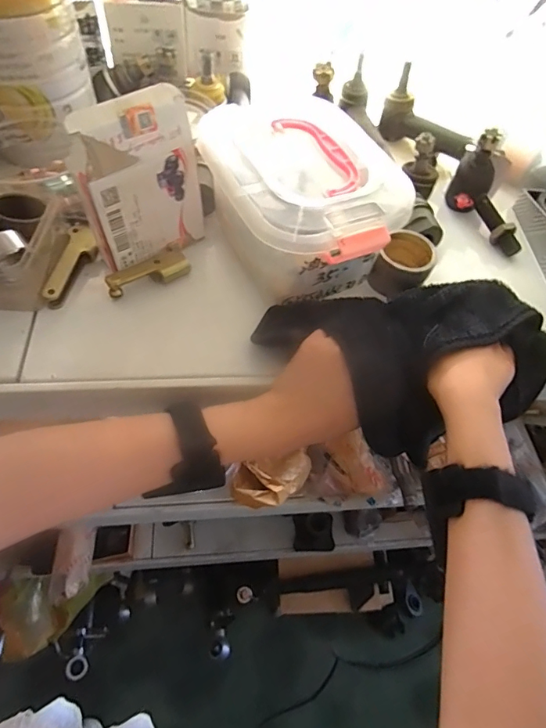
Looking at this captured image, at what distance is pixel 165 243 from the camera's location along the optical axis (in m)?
0.45

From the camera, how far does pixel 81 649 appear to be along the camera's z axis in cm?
107.9

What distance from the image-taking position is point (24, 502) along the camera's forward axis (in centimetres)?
27.5

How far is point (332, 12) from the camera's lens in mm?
1595

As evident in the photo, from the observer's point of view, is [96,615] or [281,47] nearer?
[96,615]

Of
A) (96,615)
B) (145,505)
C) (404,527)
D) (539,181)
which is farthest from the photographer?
(96,615)

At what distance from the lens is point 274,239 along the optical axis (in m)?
0.35

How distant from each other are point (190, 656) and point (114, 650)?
7.31 inches

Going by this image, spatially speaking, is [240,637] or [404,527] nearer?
[404,527]

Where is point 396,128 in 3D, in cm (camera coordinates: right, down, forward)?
(16.4, -31.0, 59.4)

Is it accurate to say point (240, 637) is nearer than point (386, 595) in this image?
No

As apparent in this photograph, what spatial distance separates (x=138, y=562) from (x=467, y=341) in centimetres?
85.2

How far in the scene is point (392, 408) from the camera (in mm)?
382

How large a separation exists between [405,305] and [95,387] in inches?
10.84

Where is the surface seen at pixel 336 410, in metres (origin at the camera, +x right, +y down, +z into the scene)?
(0.051, 0.037, 0.359)

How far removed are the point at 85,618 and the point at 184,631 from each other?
24.3cm

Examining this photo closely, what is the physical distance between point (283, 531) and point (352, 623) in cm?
47.4

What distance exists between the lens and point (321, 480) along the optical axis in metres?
0.70

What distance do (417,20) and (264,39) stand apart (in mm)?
545

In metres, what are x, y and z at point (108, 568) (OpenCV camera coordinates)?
(-0.346, 0.430, 0.944)

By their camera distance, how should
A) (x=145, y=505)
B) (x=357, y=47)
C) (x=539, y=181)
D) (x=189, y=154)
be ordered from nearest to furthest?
(x=189, y=154), (x=539, y=181), (x=145, y=505), (x=357, y=47)

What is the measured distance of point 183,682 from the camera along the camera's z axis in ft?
3.50

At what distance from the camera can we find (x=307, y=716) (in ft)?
3.75
